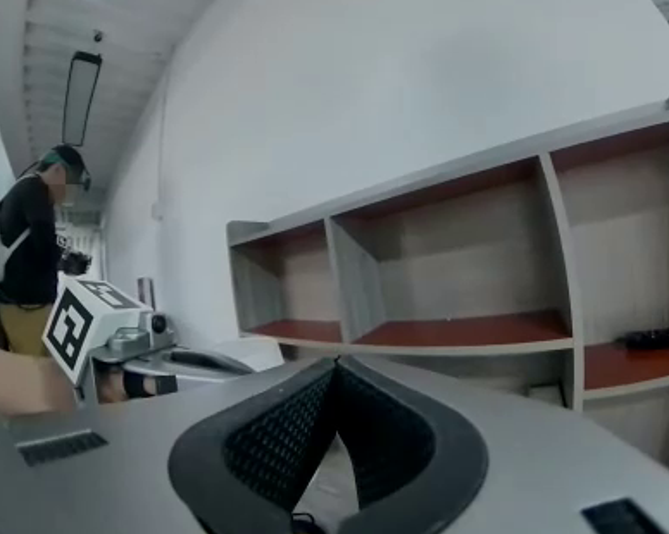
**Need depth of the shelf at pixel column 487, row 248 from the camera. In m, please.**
Depth: 0.388 meters.

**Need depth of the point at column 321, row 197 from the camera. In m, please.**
Depth: 0.609 meters.

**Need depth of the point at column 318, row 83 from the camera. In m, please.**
Depth: 0.591 meters.

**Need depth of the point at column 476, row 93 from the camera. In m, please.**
Depth: 0.355 meters.

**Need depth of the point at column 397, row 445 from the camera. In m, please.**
Depth: 0.079 meters.

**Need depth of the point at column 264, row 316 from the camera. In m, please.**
Depth: 0.682 meters.

